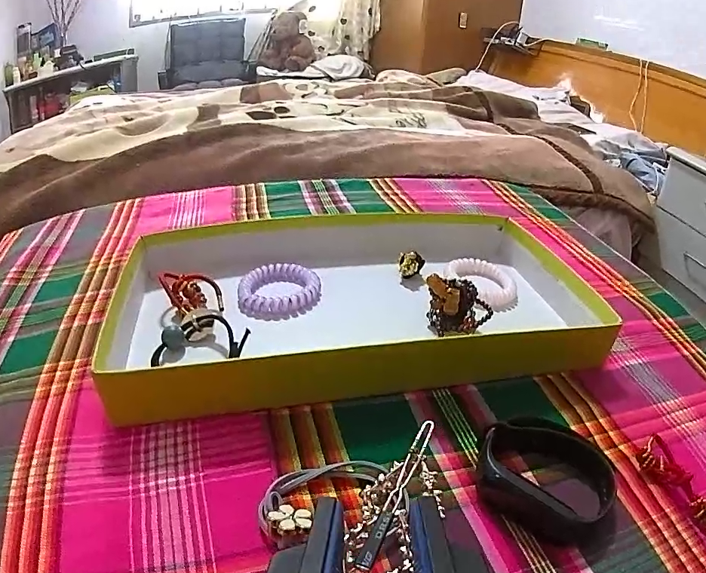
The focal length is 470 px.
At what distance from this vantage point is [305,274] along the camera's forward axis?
0.986 ft

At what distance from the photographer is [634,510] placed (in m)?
0.162

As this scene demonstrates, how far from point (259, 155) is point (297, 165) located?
0.074 m

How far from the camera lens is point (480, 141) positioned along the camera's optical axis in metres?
1.011

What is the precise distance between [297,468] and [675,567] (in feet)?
0.566

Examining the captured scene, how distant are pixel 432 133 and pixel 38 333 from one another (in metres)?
1.009

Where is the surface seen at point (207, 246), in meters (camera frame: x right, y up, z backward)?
(-0.101, 0.030, -0.312)

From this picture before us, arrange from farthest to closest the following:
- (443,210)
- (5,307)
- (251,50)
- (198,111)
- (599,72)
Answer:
(251,50) > (599,72) > (198,111) > (443,210) > (5,307)

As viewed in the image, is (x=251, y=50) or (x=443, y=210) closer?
(x=443, y=210)

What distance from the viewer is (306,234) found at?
329 millimetres

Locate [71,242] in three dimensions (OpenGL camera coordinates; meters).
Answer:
(-0.255, 0.054, -0.369)

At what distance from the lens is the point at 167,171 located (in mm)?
747

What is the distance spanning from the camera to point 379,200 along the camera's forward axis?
458 mm

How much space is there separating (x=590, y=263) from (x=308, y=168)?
0.541 m

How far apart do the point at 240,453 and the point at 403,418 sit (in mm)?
77

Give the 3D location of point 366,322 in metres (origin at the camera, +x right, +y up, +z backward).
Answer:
(0.008, -0.021, -0.269)

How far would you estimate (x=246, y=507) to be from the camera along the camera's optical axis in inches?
6.35

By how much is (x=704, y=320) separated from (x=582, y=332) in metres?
0.970

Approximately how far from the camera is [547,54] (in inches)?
73.10

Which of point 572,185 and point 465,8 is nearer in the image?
point 572,185

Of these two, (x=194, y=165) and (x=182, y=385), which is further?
(x=194, y=165)

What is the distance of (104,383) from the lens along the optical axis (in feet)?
0.578

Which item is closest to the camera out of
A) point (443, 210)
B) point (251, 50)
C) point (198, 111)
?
point (443, 210)
